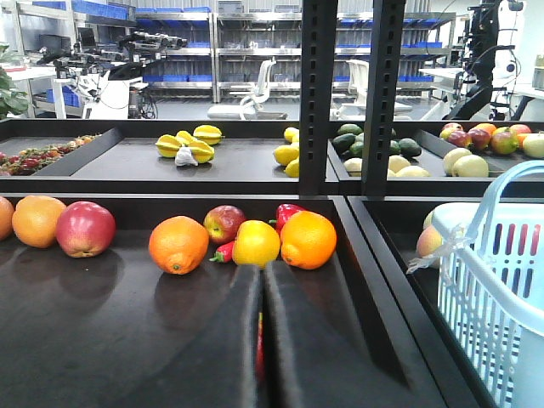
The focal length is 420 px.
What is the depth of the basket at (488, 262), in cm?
43.2
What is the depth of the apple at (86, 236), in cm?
70.5
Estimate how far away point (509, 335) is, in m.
0.385
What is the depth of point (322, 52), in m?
0.757
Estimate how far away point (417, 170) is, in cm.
97.9
